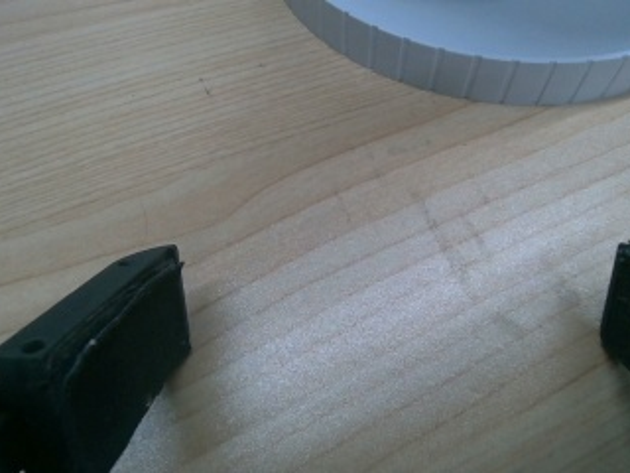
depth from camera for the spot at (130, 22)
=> 6.2 in.
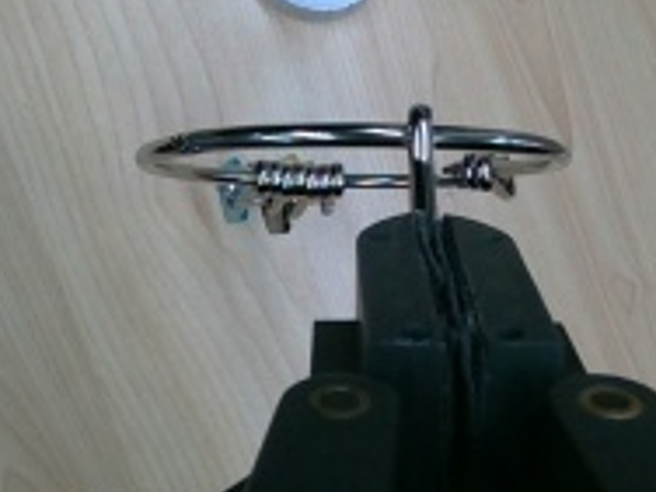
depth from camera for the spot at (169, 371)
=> 12.5 in.
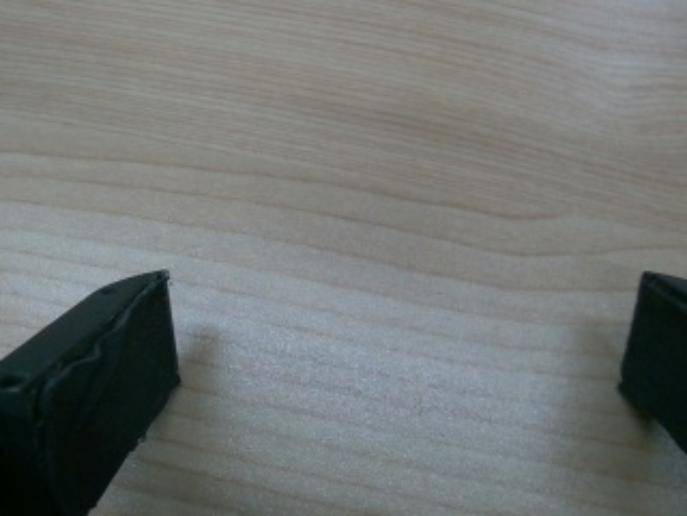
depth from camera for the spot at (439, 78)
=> 5.3 in.
